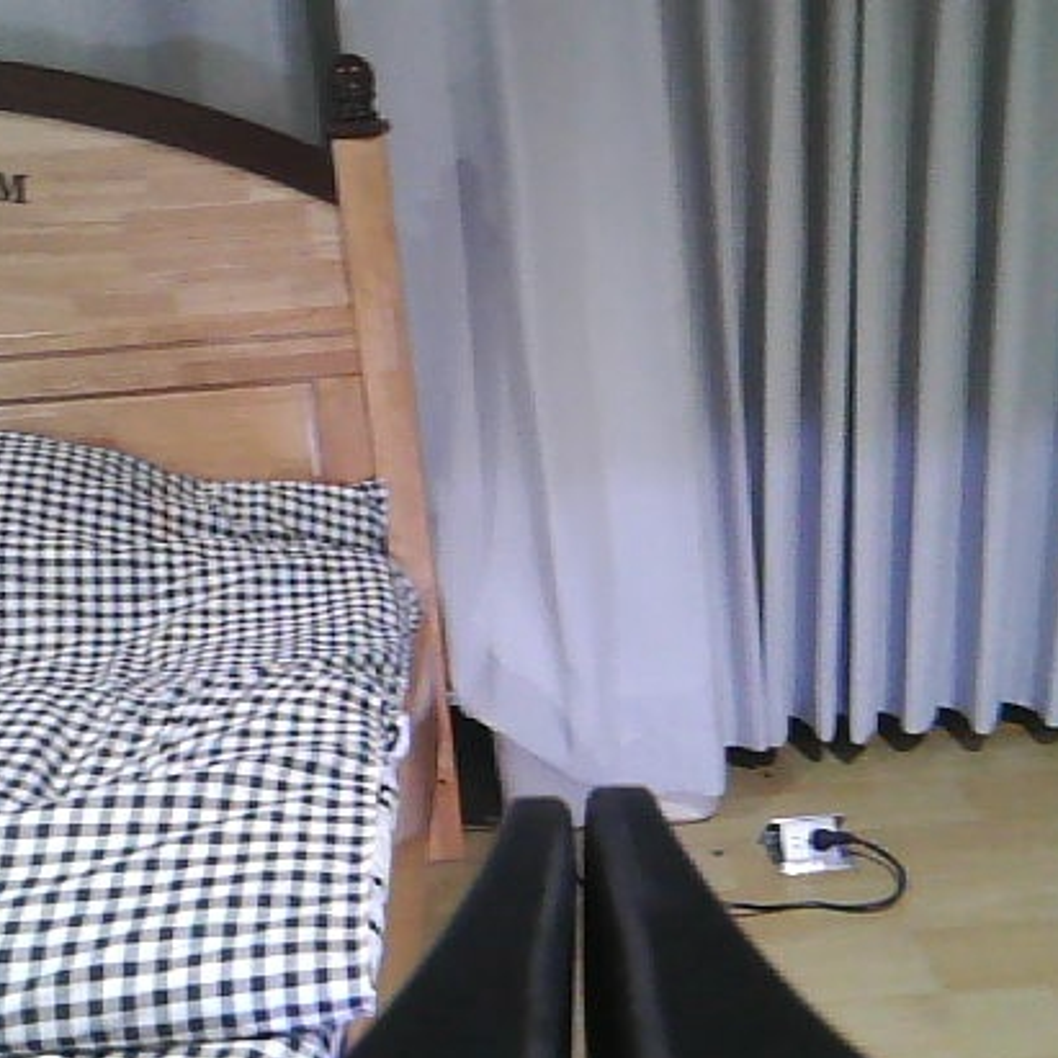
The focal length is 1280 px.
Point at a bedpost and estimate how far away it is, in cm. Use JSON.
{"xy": [356, 129], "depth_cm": 157.6}
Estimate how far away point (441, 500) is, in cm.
183.7
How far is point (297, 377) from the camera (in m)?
1.68
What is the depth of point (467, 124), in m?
1.74
